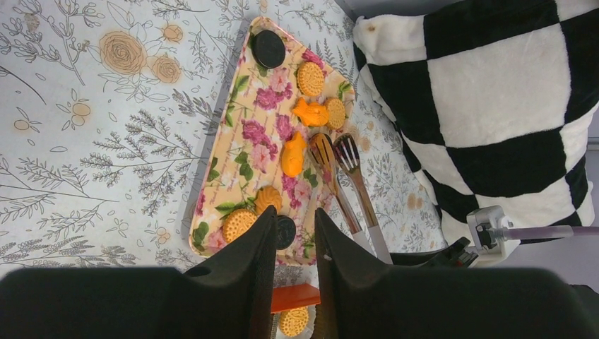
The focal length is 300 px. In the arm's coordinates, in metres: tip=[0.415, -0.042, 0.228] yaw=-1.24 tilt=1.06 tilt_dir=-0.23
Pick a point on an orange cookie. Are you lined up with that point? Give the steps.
Orange cookie: at (311, 77)
Where the gripper would land if lowered vertically: (148, 184)
Offset right in the image ≈ 0.211 m
Offset up in the image ≈ 0.144 m
Image right, in the arm's axes = (cos(yaw), sin(yaw)) = (cos(-1.24), sin(-1.24)) = (0.325, -0.946)
Image up, in the arm's axes = (-sin(yaw), cos(yaw)) = (0.946, 0.325)
Move = offset right × image right + offset up × image up = 0.211 × (0.325, -0.946) + 0.144 × (0.946, 0.325) = (0.205, -0.153) m
Target = tip + move = (0.415, -0.042) + (0.205, -0.153) = (0.620, -0.195) m
Length of the move = √(0.205² + (-0.153)²) = 0.256 m
Lined up (within 0.02 m)? 0.256 ≥ 0.02, so no
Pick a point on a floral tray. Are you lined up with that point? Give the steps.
Floral tray: at (258, 121)
Where the gripper would land if lowered vertically: (148, 184)
Offset right in the image ≈ 0.131 m
Offset up in the image ≈ 0.074 m
Image right, in the arm's axes = (cos(yaw), sin(yaw)) = (cos(-1.24), sin(-1.24)) = (0.325, -0.946)
Image up, in the arm's axes = (-sin(yaw), cos(yaw)) = (0.946, 0.325)
Move = offset right × image right + offset up × image up = 0.131 × (0.325, -0.946) + 0.074 × (0.946, 0.325) = (0.113, -0.100) m
Target = tip + move = (0.415, -0.042) + (0.113, -0.100) = (0.528, -0.142) m
Length of the move = √(0.113² + (-0.100)²) = 0.151 m
Lined up (within 0.02 m)? 0.151 ≥ 0.02, so no
